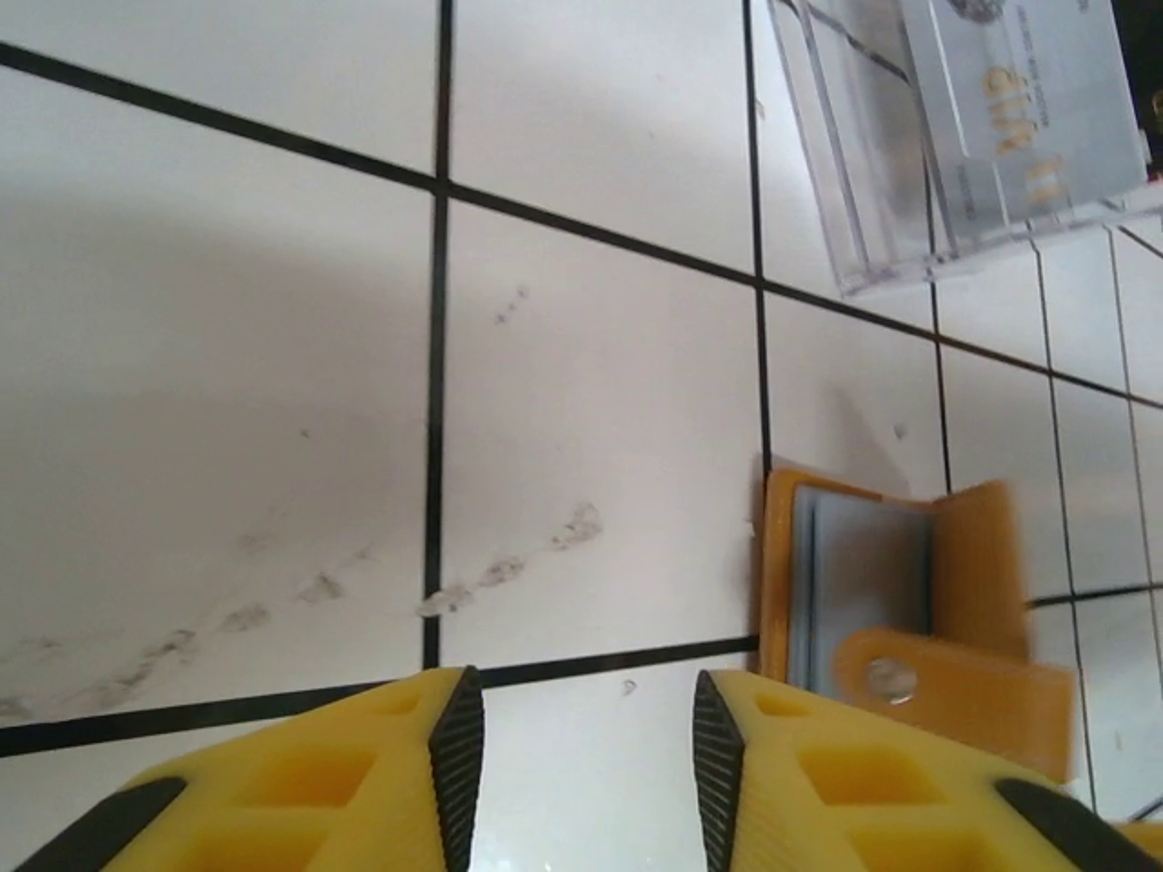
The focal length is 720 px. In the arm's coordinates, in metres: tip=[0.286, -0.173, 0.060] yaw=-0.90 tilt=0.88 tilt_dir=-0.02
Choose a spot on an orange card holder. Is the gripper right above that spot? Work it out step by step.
Orange card holder: pixel (909, 618)
Going straight down, the gripper lands at: (417, 661)
Offset right in the picture: about 0.141 m
Offset up in the picture: about 0.003 m
Picture right, in the arm's axes = (cos(yaw), sin(yaw)) = (cos(-0.90), sin(-0.90)) = (0.622, -0.783)
Picture up, in the arm's axes = (-sin(yaw), cos(yaw)) = (0.783, 0.622)
Move = offset right * picture right + offset up * picture up = 0.141 * (0.622, -0.783) + 0.003 * (0.783, 0.622) = (0.090, -0.109) m
Target = tip + move = (0.286, -0.173) + (0.090, -0.109) = (0.376, -0.282) m
Length of the move = sqrt(0.090^2 + (-0.109)^2) = 0.141 m
Lined up (within 0.02 m)? 0.141 >= 0.02, so no
